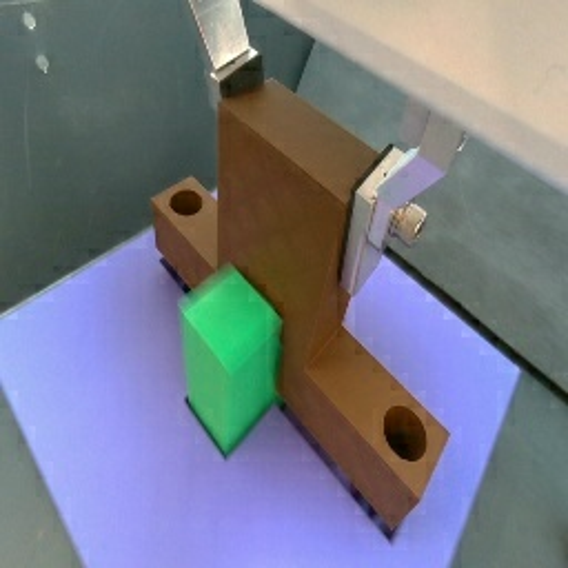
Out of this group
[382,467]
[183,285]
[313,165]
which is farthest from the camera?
[183,285]

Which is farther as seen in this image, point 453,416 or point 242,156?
point 453,416

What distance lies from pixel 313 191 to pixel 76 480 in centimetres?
13.9

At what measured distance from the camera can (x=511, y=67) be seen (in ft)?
0.20

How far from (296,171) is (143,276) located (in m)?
0.14

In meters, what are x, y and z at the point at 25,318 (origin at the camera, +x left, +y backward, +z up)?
(0.141, -0.192, -0.015)

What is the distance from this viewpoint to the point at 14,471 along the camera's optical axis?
0.20m

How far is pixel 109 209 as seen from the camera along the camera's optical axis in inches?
11.89

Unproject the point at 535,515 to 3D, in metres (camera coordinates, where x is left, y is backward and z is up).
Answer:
(-0.173, -0.230, -0.117)

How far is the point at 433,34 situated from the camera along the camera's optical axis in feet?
0.22

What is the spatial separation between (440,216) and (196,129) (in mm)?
247

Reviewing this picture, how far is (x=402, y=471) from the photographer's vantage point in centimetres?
13.5

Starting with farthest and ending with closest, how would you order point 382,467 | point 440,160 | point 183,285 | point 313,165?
point 183,285 > point 382,467 > point 313,165 > point 440,160

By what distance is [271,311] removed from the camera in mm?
150

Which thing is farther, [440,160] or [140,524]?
[140,524]

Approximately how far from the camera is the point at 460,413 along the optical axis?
19.9 cm

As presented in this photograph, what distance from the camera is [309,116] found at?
132 millimetres

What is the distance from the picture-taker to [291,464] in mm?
170

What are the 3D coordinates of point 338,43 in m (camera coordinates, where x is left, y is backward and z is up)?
(-0.014, -0.080, 0.042)

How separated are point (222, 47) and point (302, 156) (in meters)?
0.05

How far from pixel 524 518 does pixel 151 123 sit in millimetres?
365

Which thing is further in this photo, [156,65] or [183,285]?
[156,65]

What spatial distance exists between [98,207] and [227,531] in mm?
234
